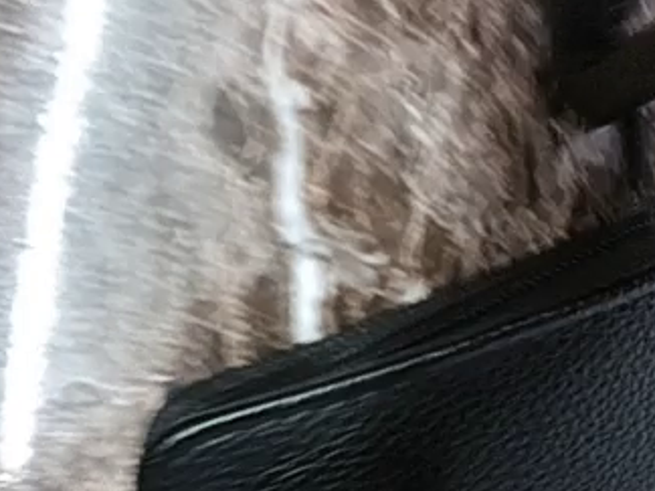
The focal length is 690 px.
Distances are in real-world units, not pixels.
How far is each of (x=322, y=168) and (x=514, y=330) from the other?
1.88 inches

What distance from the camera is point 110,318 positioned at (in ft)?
0.43

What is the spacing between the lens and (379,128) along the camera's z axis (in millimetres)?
133

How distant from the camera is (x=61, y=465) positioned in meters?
0.13

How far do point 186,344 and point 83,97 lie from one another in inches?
2.07

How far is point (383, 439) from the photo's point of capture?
127 millimetres

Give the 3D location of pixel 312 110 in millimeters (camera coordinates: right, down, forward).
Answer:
(-3, -26, 132)

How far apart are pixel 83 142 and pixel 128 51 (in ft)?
0.07

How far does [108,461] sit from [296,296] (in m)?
0.05

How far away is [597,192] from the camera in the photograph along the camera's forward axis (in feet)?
0.46

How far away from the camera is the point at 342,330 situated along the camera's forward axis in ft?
0.44

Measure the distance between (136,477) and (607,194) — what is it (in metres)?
0.11

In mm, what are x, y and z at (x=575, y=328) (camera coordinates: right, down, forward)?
(48, 16, 127)

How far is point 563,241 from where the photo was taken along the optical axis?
0.14 metres

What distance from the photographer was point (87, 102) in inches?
4.99

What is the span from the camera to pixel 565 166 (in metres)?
0.14

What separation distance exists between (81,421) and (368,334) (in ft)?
0.20

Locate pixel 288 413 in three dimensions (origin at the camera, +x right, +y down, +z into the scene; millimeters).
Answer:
(-7, 31, 126)
